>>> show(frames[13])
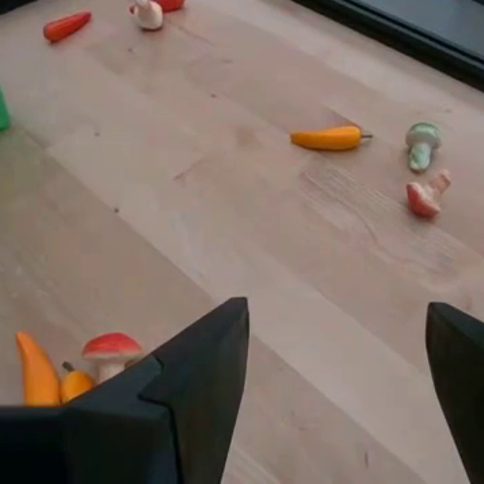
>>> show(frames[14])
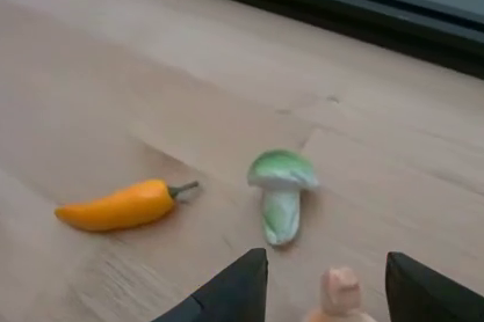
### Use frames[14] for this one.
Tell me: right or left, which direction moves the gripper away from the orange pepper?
right

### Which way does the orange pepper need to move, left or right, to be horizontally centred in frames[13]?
left

